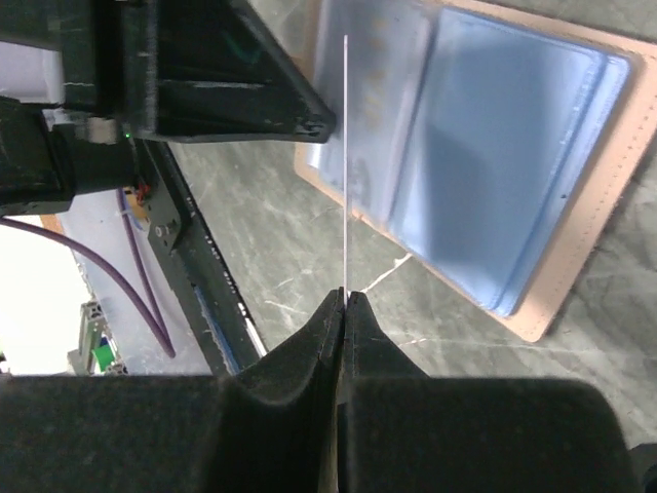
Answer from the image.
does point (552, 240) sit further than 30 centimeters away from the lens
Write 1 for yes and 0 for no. 0
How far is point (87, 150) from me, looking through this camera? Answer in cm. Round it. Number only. 39
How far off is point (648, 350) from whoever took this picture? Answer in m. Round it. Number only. 0.14
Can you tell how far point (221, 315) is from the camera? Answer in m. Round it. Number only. 0.40
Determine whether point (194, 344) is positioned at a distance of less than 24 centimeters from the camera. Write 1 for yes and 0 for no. 0
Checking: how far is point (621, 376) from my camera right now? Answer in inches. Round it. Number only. 6
